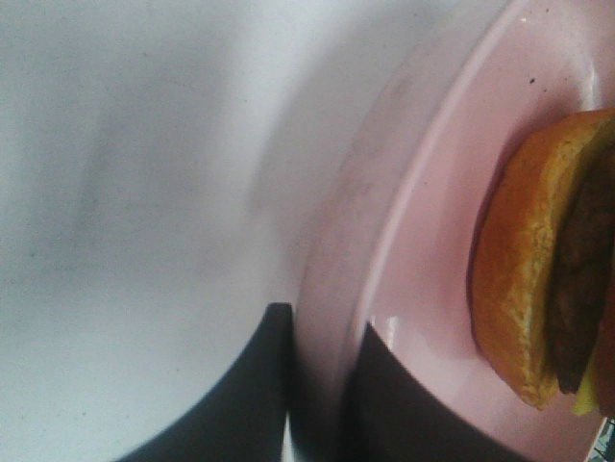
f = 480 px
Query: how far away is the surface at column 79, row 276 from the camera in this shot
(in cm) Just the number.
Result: 13.6
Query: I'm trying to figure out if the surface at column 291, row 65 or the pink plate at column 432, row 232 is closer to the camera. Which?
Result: pink plate at column 432, row 232
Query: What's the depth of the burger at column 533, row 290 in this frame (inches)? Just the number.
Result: 5.4
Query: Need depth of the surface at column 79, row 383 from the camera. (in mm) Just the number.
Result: 142
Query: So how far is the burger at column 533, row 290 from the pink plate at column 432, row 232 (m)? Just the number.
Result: 0.032
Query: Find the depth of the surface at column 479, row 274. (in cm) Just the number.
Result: 15.0
